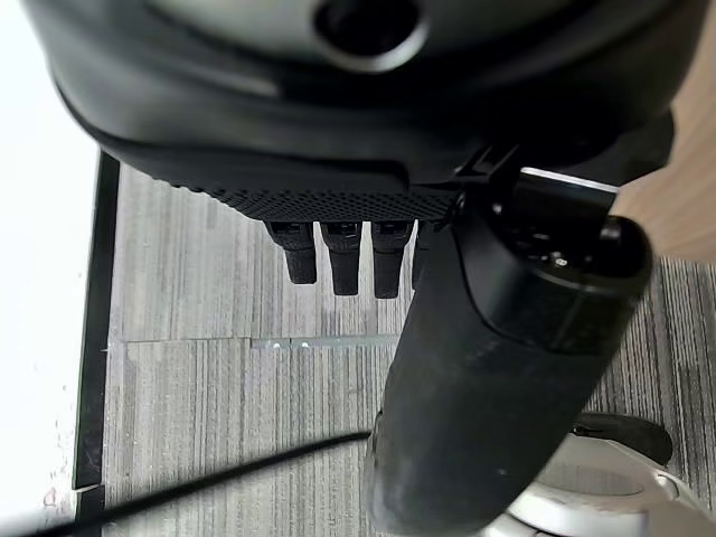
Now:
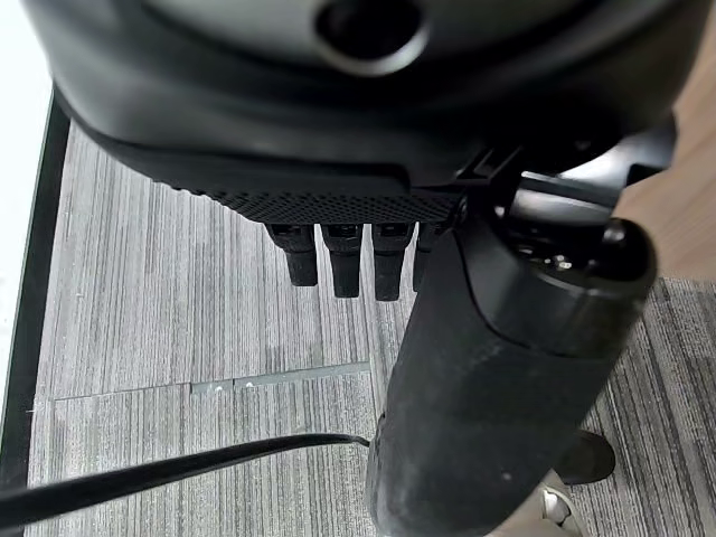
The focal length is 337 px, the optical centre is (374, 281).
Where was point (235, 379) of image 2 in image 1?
[292, 338]
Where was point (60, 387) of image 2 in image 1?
[131, 331]
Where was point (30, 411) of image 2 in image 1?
[105, 350]
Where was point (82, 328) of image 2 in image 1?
[149, 277]
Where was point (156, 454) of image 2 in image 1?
[219, 399]
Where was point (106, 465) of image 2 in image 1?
[175, 404]
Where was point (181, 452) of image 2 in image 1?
[242, 400]
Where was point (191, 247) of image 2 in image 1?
hidden
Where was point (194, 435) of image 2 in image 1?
[253, 386]
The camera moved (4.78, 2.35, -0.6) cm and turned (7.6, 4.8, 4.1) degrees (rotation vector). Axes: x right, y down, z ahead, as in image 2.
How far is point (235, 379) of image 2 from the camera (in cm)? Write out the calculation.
Match in image 1: (292, 338)
Lens distortion: small
Corrected for the turn = (292, 338) rotated by (-7.6, -4.8, -4.1) degrees = (264, 395)
Disparity in x = 264 - 235 = 29 px
Pixels from centre = 264 - 374 = -110 px
Depth = (focal length * move right - pixels from centre * move ahead) / disparity = (337 * 4.78 - (-110) * (-0.6)) / 29 = (1610.86 - 66) / 29 = 1544.86 / 29 = 53.3 cm
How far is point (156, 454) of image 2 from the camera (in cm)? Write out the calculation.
Match in image 1: (219, 399)
Lens distortion: small
Corrected for the turn = (219, 399) rotated by (-7.6, -4.8, -4.1) degrees = (184, 472)
Disparity in x = 184 - 156 = 28 px
Pixels from centre = 184 - 374 = -190 px
Depth = (focal length * move right - pixels from centre * move ahead) / disparity = (337 * 4.78 - (-190) * (-0.6)) / 28 = (1610.86 - 114) / 28 = 1496.86 / 28 = 53.5 cm
